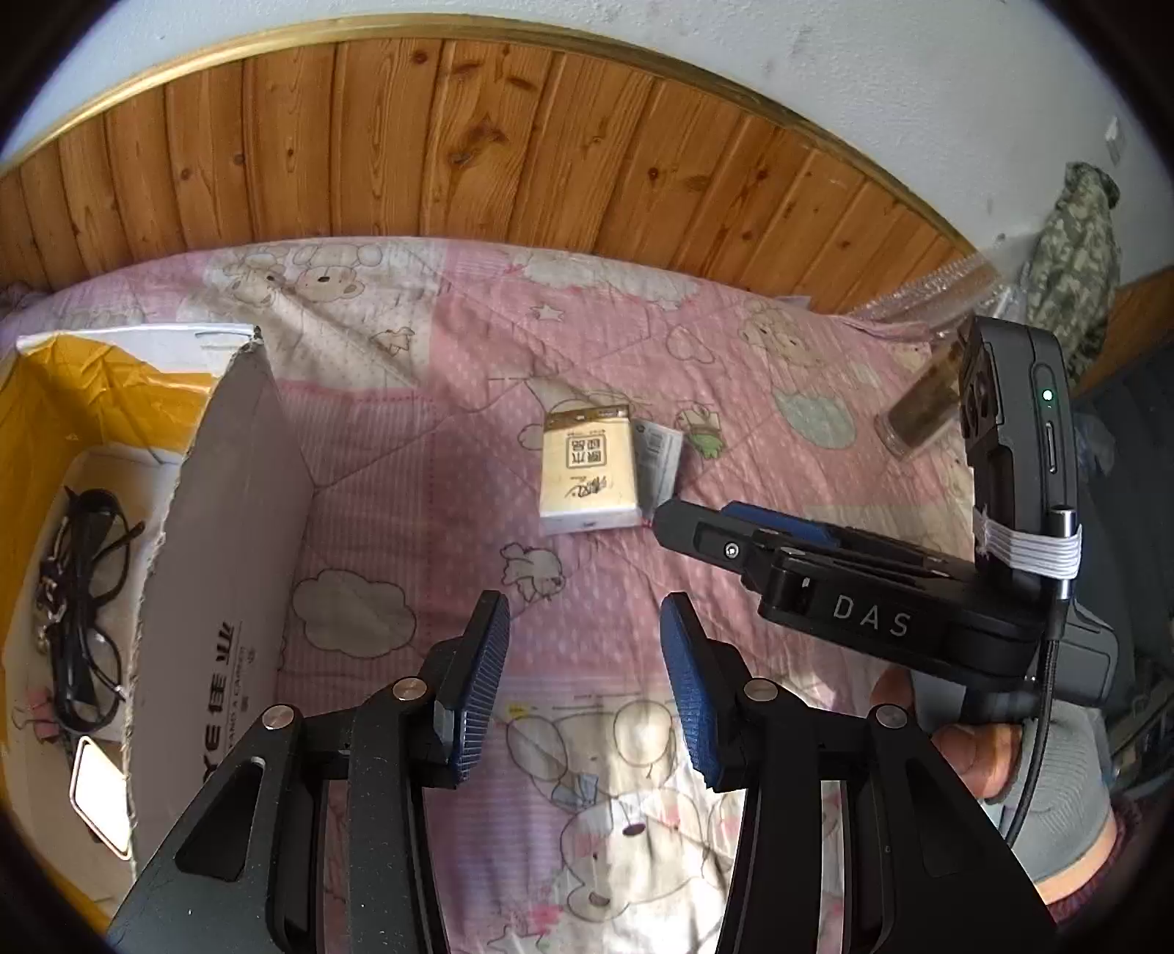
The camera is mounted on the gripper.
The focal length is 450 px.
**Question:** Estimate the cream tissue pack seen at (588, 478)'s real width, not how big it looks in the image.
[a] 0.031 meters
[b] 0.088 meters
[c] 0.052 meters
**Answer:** [c]

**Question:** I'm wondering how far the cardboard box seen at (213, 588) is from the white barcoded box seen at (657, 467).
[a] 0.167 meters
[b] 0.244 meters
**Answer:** [b]

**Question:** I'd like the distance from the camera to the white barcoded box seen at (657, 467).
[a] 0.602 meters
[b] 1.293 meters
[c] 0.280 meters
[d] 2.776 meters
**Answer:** [c]

